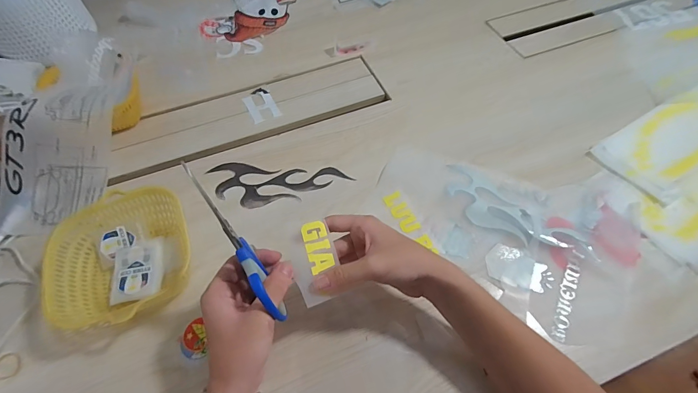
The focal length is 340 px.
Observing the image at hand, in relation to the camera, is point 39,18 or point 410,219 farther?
point 39,18

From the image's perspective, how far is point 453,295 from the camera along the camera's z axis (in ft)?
1.180

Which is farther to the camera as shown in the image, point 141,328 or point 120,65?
point 120,65

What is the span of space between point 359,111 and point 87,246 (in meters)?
0.482

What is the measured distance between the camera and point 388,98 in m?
0.667

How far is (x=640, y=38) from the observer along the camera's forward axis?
74.5 centimetres

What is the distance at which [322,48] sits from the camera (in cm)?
75.0

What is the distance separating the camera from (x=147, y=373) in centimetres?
41.5

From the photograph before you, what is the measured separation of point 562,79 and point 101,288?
89.8 cm

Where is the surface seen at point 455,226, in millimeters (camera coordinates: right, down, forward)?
(159, 45, 511)

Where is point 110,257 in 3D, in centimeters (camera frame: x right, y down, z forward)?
(-33.1, 8.5, 47.6)

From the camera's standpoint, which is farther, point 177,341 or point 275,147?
point 275,147

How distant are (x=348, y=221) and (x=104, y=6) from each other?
0.981m

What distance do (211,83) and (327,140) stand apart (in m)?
0.301

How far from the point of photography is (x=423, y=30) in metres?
0.772

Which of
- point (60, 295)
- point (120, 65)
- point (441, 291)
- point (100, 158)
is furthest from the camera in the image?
point (120, 65)

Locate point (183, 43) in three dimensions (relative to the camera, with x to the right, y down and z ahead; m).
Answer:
(-0.382, -0.354, 0.793)

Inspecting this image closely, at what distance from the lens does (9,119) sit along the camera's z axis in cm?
52.9

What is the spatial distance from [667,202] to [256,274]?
59.4cm

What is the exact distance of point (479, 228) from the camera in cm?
50.5

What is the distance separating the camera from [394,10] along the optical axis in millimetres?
821

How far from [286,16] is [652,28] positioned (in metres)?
0.833

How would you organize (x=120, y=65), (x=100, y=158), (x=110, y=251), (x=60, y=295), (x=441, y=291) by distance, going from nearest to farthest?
(x=441, y=291), (x=60, y=295), (x=110, y=251), (x=100, y=158), (x=120, y=65)
